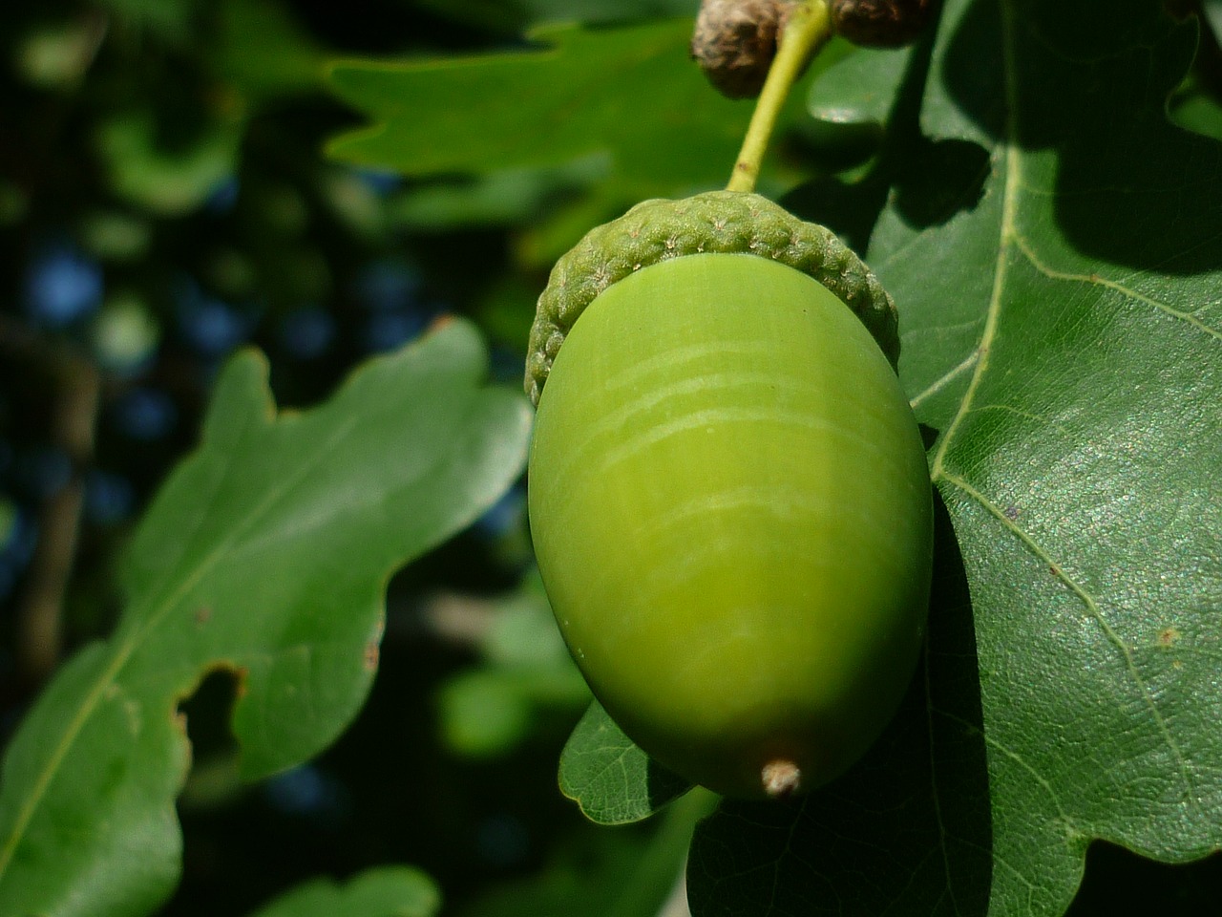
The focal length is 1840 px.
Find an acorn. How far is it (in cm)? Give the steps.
Location: (727, 489)
Endpoints: (684, 201), (776, 793)
Size in pixels = √((776 − 684)² + (793 − 201)²) = 599 px
True size ≈ 2.2 cm
Depth = focal length × true size ÷ size in pixels = 1840 × 2.2 ÷ 599 = 6.8 cm
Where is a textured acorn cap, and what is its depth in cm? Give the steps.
Location: (702, 235)
Endpoints: (551, 275), (852, 253)
Size in pixels = √((852 − 551)² + (275 − 253)²) = 302 px
True size ≈ 1.3 cm
Depth = focal length × true size ÷ size in pixels = 1840 × 1.3 ÷ 302 = 7.9 cm
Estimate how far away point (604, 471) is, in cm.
6.8
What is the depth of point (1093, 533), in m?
0.075
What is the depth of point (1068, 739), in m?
0.073
